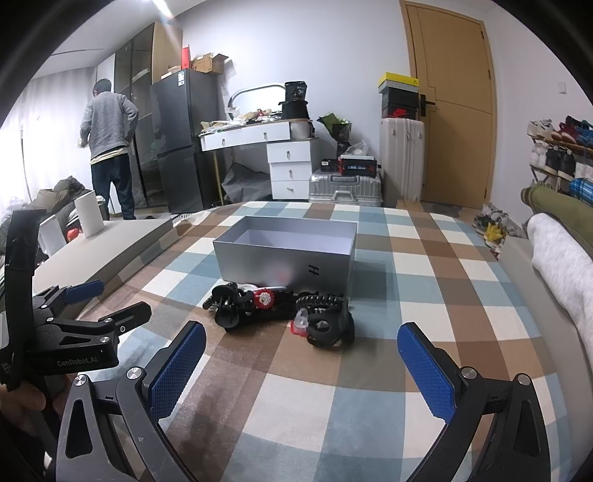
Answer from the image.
[request] Where along the depth axis is pixel (175, 134), counting from the camera?
Options: 25.2 cm | 160.1 cm | 86.4 cm | 46.7 cm
[reply] 160.1 cm
[request] Where along the depth axis is pixel (437, 170), counting from the camera?
Options: 307.7 cm | 175.5 cm
[reply] 175.5 cm
[request] Where along the depth axis is the open grey box at (285, 250), counting from the camera?
Options: 26.0 cm | 84.0 cm | 56.9 cm | 38.5 cm
[reply] 26.0 cm
[request] Where along the depth axis is pixel (247, 298), counting from the camera?
Options: 24.2 cm | 50.7 cm
[reply] 24.2 cm
[request] Where along the depth axis is pixel (297, 254), counting from the camera?
Options: 25.9 cm | 98.5 cm | 50.5 cm
[reply] 25.9 cm
[request] Where along the depth axis is pixel (361, 333), counting from the camera?
Options: 14.7 cm | 22.7 cm
[reply] 22.7 cm
[request] Taking 20 cm as the threshold, is pixel (291, 429) beyond it from the camera?
Options: No | Yes
[reply] No
